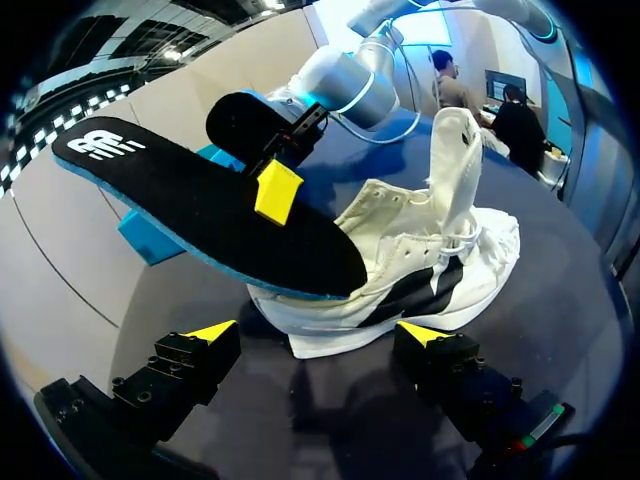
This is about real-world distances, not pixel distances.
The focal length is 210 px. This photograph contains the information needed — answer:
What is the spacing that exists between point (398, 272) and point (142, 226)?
1.583 feet

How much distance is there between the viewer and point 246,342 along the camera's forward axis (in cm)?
21.9

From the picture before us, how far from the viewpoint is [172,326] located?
263 mm

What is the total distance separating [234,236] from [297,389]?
15.9 cm

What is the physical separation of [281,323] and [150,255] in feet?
1.491

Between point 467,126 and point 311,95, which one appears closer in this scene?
point 467,126

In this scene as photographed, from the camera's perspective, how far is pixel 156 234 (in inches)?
14.23

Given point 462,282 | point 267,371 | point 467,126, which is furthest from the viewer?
point 267,371

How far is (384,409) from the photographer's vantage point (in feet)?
0.443

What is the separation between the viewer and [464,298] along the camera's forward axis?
14.6cm

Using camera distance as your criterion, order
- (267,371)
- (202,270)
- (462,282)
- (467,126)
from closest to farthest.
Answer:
1. (467,126)
2. (462,282)
3. (267,371)
4. (202,270)

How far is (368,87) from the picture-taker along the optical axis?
0.854 ft

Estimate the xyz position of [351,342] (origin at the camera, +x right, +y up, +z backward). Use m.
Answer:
(0.030, -0.088, -0.176)

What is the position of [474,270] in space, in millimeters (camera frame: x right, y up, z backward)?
(135, -22, -146)

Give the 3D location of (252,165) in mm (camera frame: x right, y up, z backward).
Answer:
(-65, 78, -191)

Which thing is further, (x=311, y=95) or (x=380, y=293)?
(x=311, y=95)

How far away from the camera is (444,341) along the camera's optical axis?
0.230ft

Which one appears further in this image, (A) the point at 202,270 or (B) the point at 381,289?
(A) the point at 202,270

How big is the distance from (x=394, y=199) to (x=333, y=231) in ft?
0.190

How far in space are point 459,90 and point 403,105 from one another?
69.0cm

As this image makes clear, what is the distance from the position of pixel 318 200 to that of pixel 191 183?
0.303 meters

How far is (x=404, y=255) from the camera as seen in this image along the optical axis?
134 mm

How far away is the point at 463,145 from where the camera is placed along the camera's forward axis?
10.9cm
